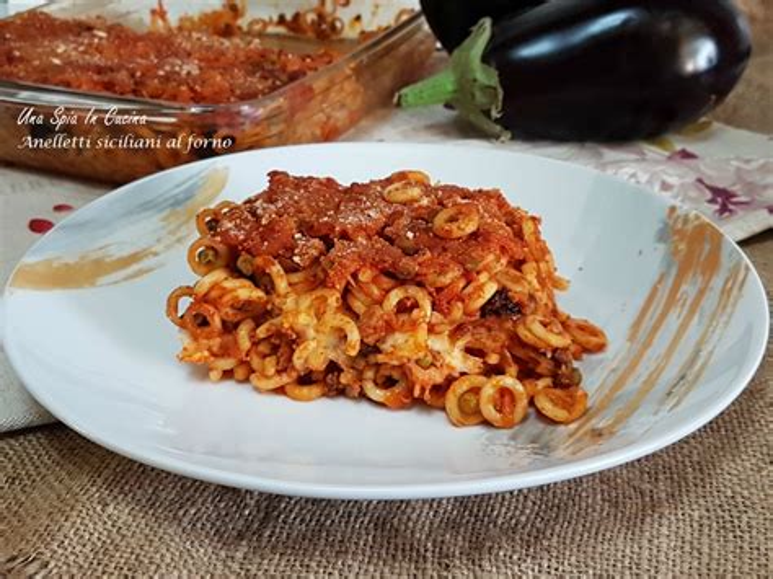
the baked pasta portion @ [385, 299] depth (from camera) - 40.5 cm.
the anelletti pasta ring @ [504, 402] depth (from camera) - 39.7 cm.
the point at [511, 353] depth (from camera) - 41.5 cm.
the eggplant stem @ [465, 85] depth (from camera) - 63.5 cm.
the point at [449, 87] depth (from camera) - 63.8 cm.
